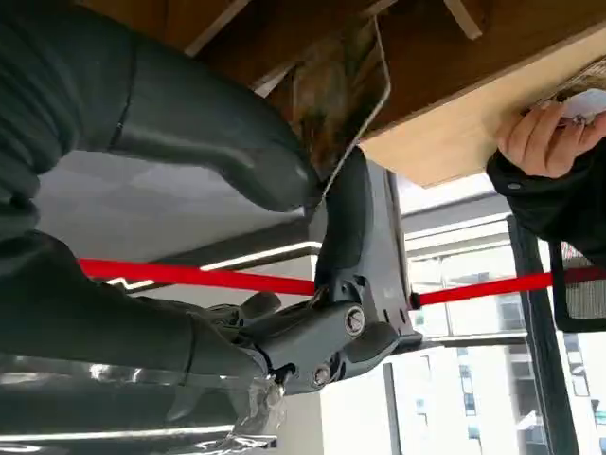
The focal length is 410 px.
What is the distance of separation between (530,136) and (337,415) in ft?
10.501

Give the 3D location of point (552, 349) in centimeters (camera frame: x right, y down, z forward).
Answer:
(186.2, 90.8, 293.8)

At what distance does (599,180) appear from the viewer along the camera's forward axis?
1.841 feet

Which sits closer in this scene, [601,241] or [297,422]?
[601,241]

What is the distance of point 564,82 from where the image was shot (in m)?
0.378

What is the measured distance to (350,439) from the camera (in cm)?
325.7

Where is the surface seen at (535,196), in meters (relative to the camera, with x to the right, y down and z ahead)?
(0.311, -0.041, 0.530)

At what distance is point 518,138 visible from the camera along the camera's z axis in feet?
1.405

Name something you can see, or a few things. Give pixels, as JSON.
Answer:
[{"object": "card", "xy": [338, 91]}]

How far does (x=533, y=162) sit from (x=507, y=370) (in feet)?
11.360

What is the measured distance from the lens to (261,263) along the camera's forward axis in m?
3.783

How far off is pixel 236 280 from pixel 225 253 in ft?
10.323

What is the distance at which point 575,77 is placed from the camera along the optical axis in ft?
1.200

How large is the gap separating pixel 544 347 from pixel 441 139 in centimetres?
315.3

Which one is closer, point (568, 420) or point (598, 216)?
point (598, 216)

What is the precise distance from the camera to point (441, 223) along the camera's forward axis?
346.2 centimetres

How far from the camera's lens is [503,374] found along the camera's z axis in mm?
3328
